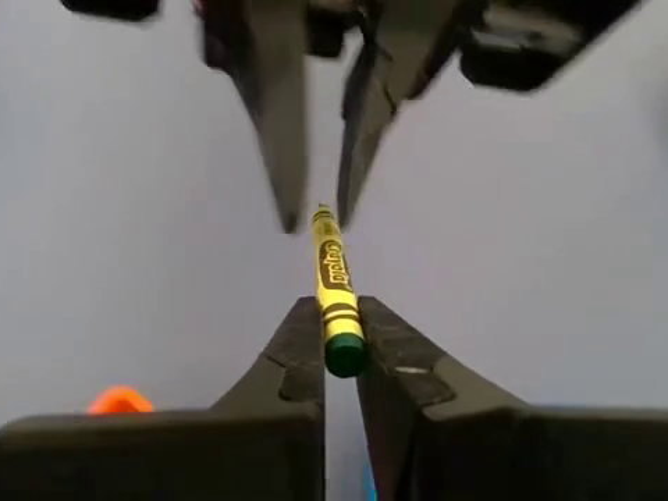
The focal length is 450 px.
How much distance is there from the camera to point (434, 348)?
0.255 ft

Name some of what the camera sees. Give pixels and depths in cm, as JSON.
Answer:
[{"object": "yellow crayon", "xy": [333, 299], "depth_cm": 10.0}]

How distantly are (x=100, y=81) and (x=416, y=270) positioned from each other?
261mm

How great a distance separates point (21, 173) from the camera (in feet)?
0.899

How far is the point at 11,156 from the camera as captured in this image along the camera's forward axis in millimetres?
278

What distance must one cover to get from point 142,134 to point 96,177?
0.144ft

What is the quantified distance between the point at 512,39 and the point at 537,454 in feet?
0.530

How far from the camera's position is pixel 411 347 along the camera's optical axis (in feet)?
0.261

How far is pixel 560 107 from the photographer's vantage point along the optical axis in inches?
14.70

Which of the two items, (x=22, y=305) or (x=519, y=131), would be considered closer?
(x=22, y=305)

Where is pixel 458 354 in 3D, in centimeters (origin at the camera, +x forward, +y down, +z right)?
(27.5, 6.1, 7.3)

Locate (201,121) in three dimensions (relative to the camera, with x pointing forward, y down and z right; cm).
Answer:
(31.3, -9.1, -9.4)

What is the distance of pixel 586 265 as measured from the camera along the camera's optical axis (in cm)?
31.6

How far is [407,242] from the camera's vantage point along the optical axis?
0.300 metres

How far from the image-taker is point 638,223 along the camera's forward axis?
0.338 meters

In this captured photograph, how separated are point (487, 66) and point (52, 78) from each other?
297 mm

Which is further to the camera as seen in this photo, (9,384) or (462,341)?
(462,341)
